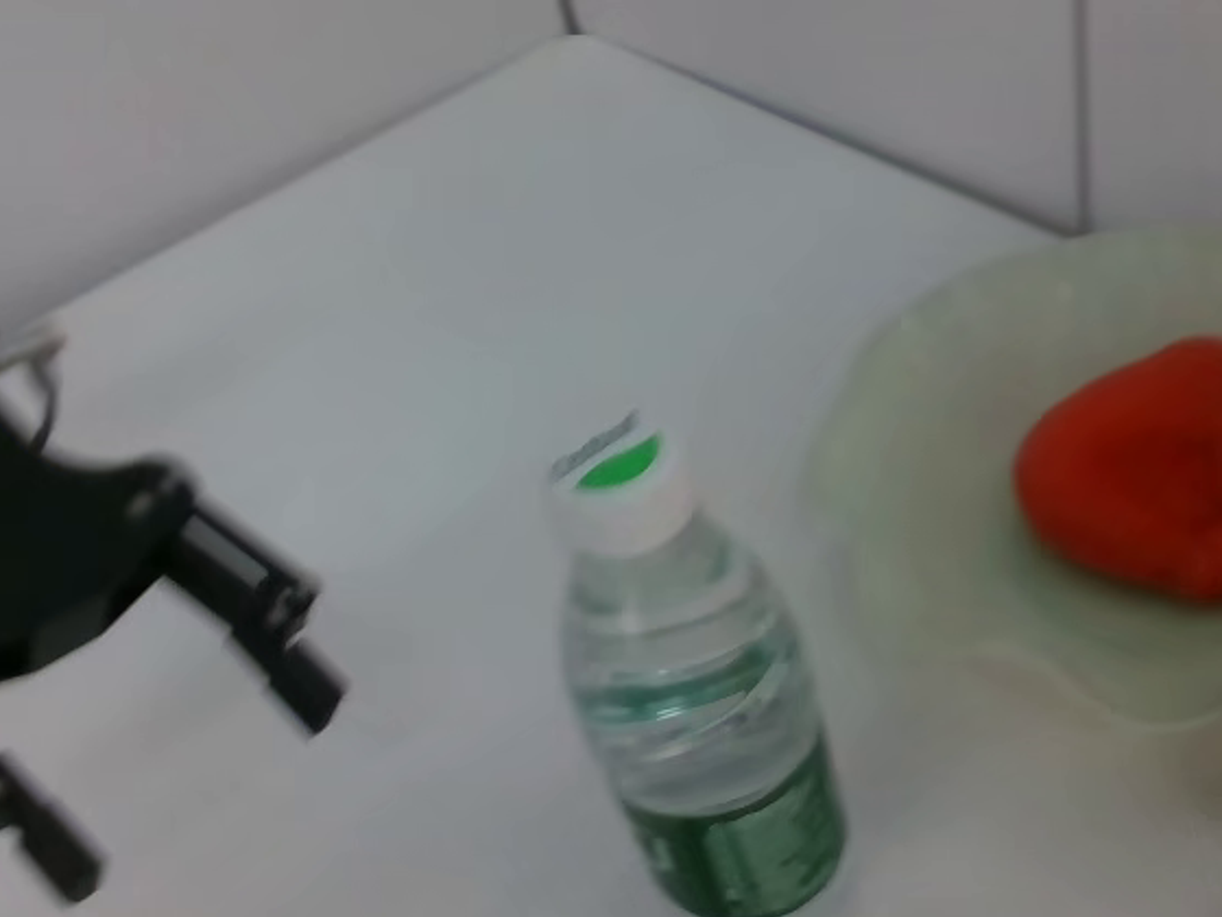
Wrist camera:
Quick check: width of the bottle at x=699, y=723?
5.7 cm
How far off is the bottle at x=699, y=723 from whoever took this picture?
30.7 cm
